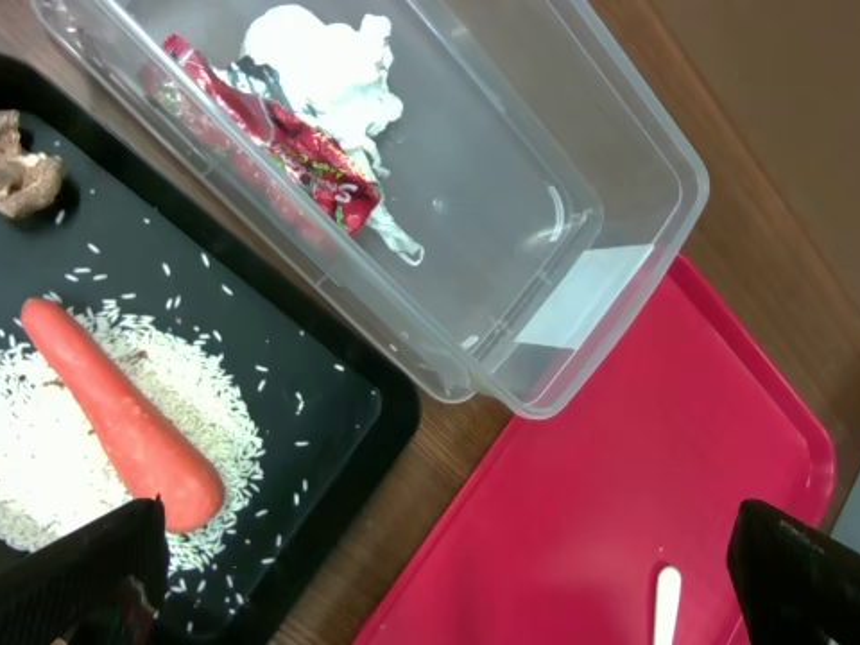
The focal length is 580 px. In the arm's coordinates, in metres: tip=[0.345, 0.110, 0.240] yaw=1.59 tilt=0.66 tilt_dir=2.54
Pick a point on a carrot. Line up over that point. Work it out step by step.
Carrot: pixel (120, 421)
Going straight down, the gripper lands at: (266, 410)
Gap right in the picture: about -0.068 m
Gap up in the picture: about -0.002 m
Picture right, in the arm's axes = (cos(yaw), sin(yaw)) = (cos(1.59), sin(1.59)) = (-0.019, 1.000)
Picture up, in the arm's axes = (-sin(yaw), cos(yaw)) = (-1.000, -0.019)
Move = gap right * picture right + gap up * picture up = -0.068 * (-0.019, 1.000) + (-0.002) * (-1.000, -0.019) = (0.003, -0.068) m
New position = tip + move = (0.345, 0.110) + (0.003, -0.068) = (0.348, 0.042) m
Distance to move = sqrt(0.003^2 + (-0.068)^2) = 0.068 m
Lined up already (within 0.02 m)? 0.068 >= 0.02, so no
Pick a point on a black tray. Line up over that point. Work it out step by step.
Black tray: pixel (326, 430)
Going straight down, the gripper lands at: (266, 410)
Gap right in the picture: about 0.035 m
Gap up in the picture: about -0.013 m
Picture right, in the arm's axes = (cos(yaw), sin(yaw)) = (cos(1.59), sin(1.59)) = (-0.019, 1.000)
Picture up, in the arm's axes = (-sin(yaw), cos(yaw)) = (-1.000, -0.019)
Move = gap right * picture right + gap up * picture up = 0.035 * (-0.019, 1.000) + (-0.013) * (-1.000, -0.019) = (0.012, 0.035) m
New position = tip + move = (0.345, 0.110) + (0.012, 0.035) = (0.357, 0.145) m
Distance to move = sqrt(0.012^2 + 0.035^2) = 0.037 m
Lined up already (within 0.02 m)? 0.037 >= 0.02, so no
